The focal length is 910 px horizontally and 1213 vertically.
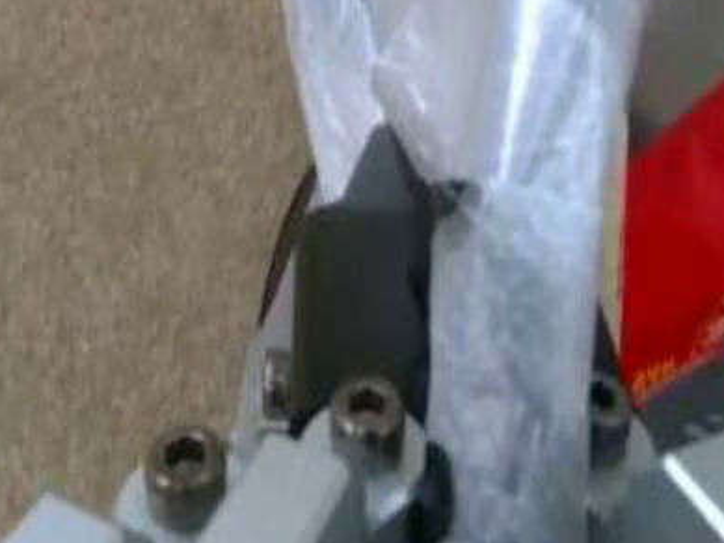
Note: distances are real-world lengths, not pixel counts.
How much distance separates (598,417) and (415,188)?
30 mm

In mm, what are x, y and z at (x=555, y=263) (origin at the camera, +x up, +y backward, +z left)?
(1, -104, -22)

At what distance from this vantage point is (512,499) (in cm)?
9.9

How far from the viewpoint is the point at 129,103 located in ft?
1.33

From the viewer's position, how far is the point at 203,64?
0.42 metres

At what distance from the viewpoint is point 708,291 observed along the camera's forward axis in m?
0.22

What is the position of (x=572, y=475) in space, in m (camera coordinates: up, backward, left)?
(-0.017, -0.100, -0.023)

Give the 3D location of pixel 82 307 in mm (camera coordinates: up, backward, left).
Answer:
(-11, -385, 119)

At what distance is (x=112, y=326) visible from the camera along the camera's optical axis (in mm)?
386

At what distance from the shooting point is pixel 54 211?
38.8 cm

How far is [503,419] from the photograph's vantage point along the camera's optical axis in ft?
0.33

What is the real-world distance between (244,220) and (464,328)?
12.27 inches

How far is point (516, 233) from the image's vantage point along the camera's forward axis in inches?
4.11

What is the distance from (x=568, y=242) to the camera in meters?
0.10
